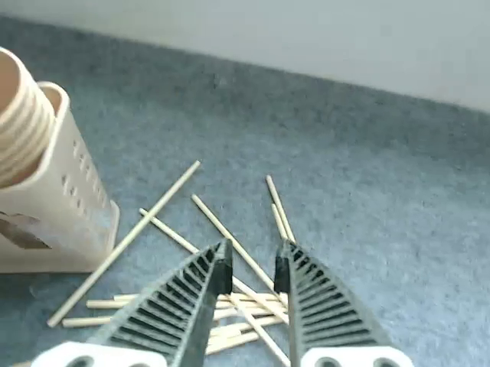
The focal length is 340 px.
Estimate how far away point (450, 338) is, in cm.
31.8
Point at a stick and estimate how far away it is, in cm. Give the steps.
Location: (66, 306)
Opposite edges: (49, 326), (199, 162)
Apparent span = sqrt((199 - 49)^2 + (326 - 162)^2) = 222 px
Real span ≈ 19.7 cm
Depth = focal length * real span / apparent span = 340 * 19.7 / 222 = 30.2 cm
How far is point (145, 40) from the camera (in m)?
0.46
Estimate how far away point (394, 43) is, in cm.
41.9
